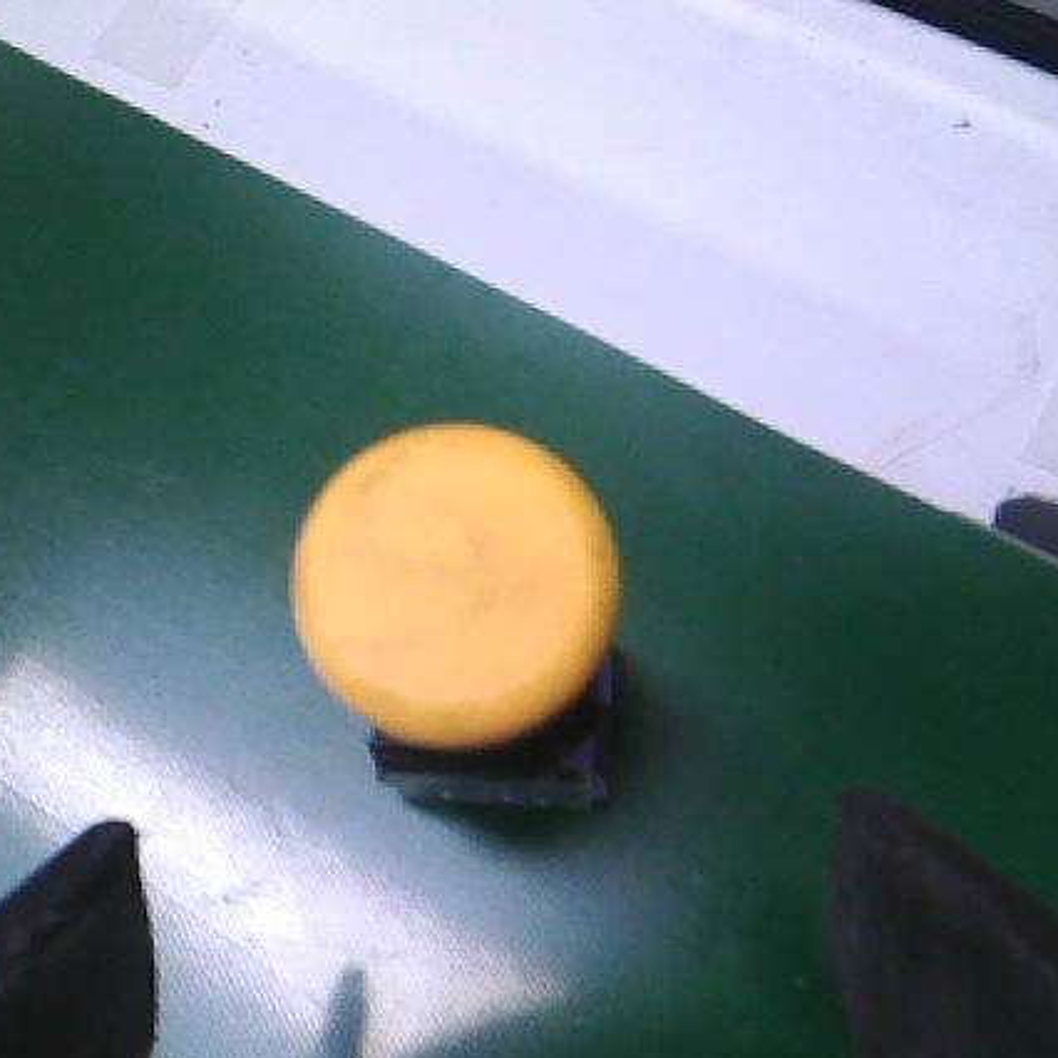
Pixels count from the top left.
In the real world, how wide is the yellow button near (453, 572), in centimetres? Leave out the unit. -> 4.0
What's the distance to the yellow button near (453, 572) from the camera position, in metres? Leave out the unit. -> 0.148
